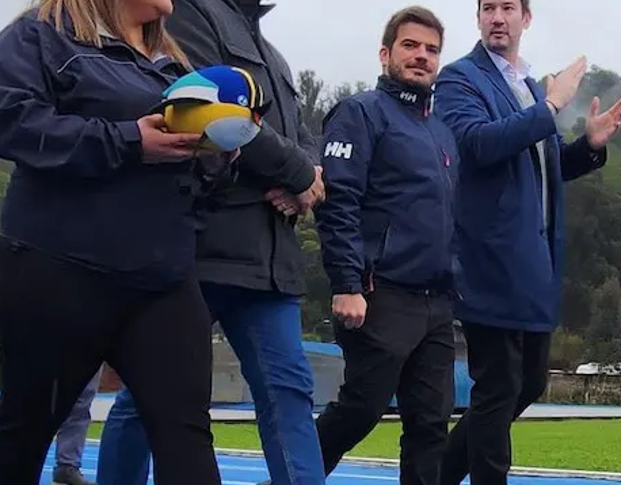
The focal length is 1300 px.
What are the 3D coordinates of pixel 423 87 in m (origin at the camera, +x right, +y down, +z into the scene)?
(0.44, -0.60, 5.04)

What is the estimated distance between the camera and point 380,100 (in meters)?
4.93

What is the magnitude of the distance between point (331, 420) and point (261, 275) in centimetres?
103

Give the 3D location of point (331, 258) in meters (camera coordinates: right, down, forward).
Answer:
(0.07, 0.05, 4.57)

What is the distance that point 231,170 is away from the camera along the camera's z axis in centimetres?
380

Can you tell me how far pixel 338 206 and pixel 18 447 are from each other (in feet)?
5.18

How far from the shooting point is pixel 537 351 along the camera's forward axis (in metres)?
5.42

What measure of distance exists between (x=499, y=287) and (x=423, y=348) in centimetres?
47

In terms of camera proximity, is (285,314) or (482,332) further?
(482,332)

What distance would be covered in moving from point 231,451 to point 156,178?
30.7 ft

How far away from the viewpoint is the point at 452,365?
16.0 feet

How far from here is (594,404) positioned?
5266 centimetres

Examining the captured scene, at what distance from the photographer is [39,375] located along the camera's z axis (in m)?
3.47

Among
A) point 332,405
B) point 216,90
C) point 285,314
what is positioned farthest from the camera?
point 332,405

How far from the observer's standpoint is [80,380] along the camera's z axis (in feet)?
11.5

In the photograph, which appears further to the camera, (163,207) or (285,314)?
(285,314)

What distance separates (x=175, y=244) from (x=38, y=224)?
355mm

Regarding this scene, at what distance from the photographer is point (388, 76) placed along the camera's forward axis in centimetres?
505

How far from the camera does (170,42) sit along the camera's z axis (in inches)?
153

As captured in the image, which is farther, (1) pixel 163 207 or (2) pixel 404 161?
(2) pixel 404 161

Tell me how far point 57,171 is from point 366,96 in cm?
181

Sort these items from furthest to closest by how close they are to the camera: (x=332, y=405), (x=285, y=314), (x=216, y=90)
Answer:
(x=332, y=405) → (x=285, y=314) → (x=216, y=90)

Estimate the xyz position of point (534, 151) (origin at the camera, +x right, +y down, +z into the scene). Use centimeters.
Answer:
(96, -39, 551)
